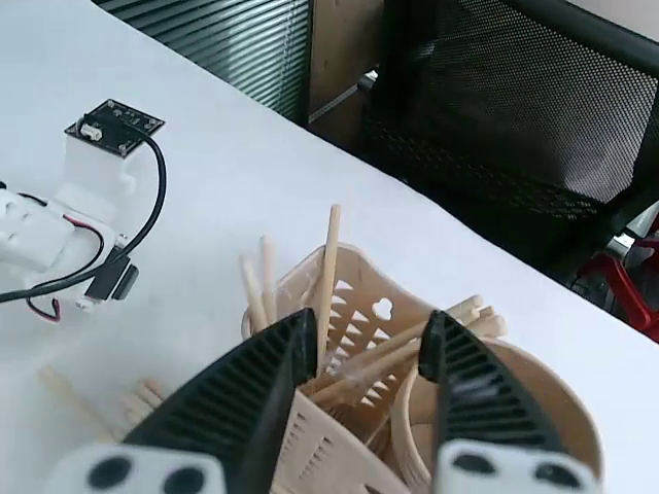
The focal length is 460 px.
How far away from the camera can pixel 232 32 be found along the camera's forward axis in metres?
1.034

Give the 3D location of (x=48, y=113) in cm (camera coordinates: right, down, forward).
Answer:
(-28.8, -13.3, 46.2)

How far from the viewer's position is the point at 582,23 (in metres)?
0.429

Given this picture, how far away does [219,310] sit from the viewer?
370 millimetres

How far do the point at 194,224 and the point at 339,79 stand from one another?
105.0 cm

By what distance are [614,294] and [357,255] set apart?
5.017 ft

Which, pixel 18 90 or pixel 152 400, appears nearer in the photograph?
pixel 152 400

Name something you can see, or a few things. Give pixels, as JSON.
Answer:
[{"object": "dark mesh chair", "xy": [515, 114]}]

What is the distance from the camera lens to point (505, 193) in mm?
723

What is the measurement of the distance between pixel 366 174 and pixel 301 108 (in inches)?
36.89

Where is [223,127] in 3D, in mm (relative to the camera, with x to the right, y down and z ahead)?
(-125, -130, 503)

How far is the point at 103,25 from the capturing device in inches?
22.51

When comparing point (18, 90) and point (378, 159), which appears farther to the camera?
point (378, 159)

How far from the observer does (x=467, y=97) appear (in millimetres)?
657

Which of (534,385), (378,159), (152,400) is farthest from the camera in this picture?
(378,159)

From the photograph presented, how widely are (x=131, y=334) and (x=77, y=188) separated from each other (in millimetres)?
123

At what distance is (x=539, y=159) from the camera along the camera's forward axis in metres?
0.657

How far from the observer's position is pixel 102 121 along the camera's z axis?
26.2 centimetres
